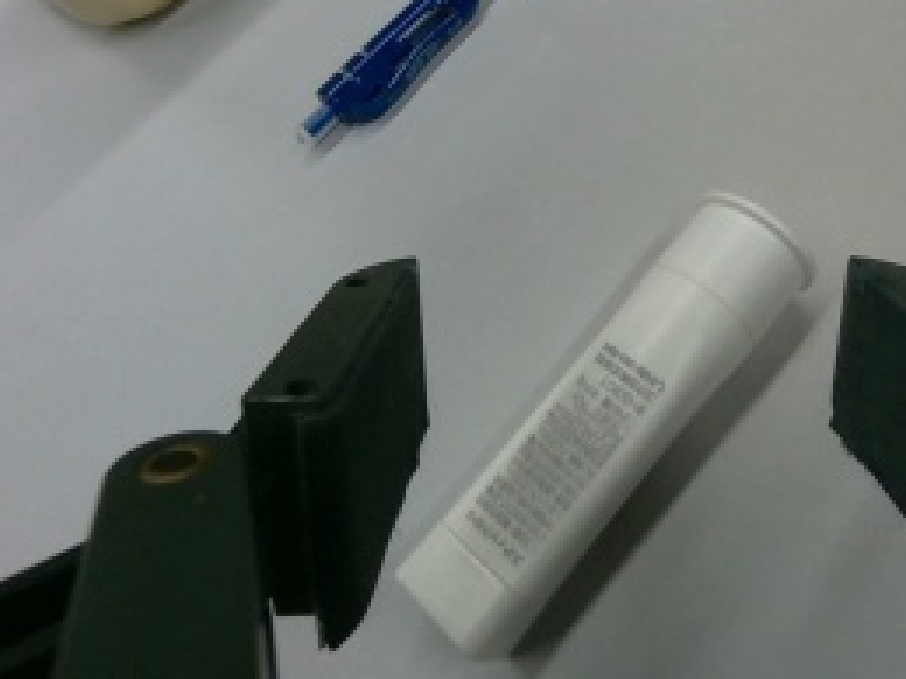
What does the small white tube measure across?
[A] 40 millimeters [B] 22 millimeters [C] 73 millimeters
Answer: B
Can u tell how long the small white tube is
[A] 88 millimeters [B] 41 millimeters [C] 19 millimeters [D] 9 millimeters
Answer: A
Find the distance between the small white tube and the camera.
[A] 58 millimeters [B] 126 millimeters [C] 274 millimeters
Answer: B
